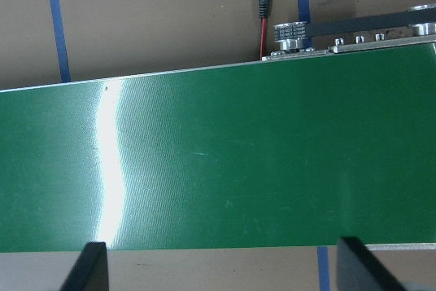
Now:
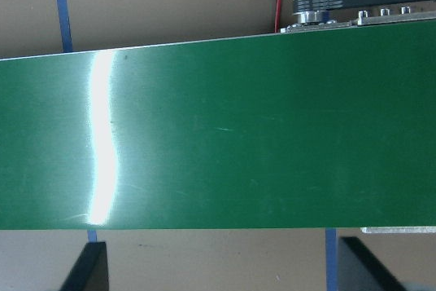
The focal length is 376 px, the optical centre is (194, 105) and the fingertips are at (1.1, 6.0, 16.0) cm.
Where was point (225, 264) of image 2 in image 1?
[221, 282]
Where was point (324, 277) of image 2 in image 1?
out of view
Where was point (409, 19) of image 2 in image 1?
[382, 46]
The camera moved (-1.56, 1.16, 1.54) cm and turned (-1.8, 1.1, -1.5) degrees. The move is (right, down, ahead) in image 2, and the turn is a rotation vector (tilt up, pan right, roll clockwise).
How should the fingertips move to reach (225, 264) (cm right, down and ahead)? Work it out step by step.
Same point in image 1: (221, 282)
Lens distortion: small
With the camera's turn undone = (221, 282) rotated by (1.8, -1.1, 1.5) degrees = (209, 268)
Shift in x = 209 - 225 = -16 px
Pixels from centre = 209 - 194 = 15 px
Depth = (focal length * move right - pixels from centre * move ahead) / shift = (376 * (-1.56) - 15 * 1.54) / (-16) = (-586.56 - 23.1) / (-16) = -609.66 / (-16) = 38.1 cm
Right of the camera = (x - centre x) * depth / focal length = (225 - 194) * 38.1 / 376 = 3.1 cm
Down from the camera = (y - centre y) * depth / focal length = (264 - 105) * 38.1 / 376 = 16.1 cm
From the fingertips = (right, down, depth) - fingertips = (3.1, 16.1, 38.1) - (1.1, 6.0, 16.0) = (2.0, 10.1, 22.1) cm
If I closed now, would that point be between the fingertips? no
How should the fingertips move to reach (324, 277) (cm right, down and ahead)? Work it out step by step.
Same point in image 1: out of view, so can't triangulate
Depth: about 36.7 cm
Right of the camera = (x - centre x) * depth / focal length = (324 - 194) * 36.7 / 376 = 12.7 cm
Down from the camera = (y - centre y) * depth / focal length = (277 - 105) * 36.7 / 376 = 16.8 cm
From the fingertips = (right, down, depth) - fingertips = (12.7, 16.8, 36.7) - (1.1, 6.0, 16.0) = (11.6, 10.8, 20.7) cm
If I closed now, would that point be between the fingertips? no
